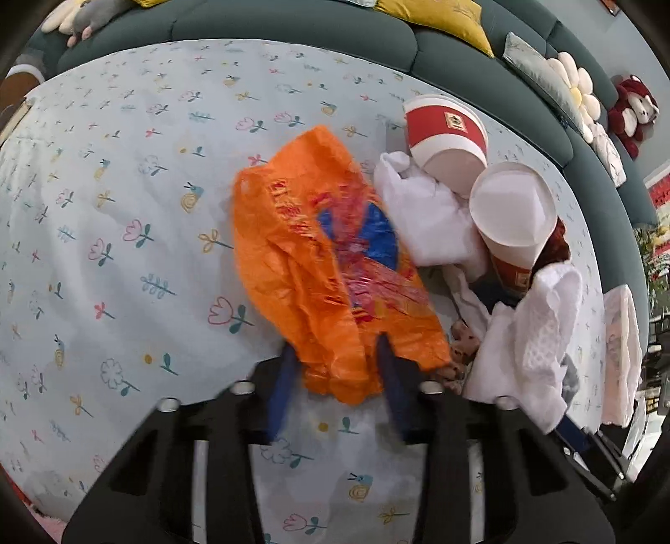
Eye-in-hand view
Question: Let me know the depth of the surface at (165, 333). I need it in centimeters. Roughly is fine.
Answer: about 11 centimeters

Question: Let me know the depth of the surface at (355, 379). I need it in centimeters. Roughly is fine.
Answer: about 10 centimeters

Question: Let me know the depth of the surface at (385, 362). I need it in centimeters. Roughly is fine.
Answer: about 10 centimeters

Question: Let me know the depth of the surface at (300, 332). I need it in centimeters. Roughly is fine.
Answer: about 11 centimeters

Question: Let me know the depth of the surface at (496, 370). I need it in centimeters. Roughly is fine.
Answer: about 10 centimeters

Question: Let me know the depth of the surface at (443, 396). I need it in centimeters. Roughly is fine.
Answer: about 7 centimeters

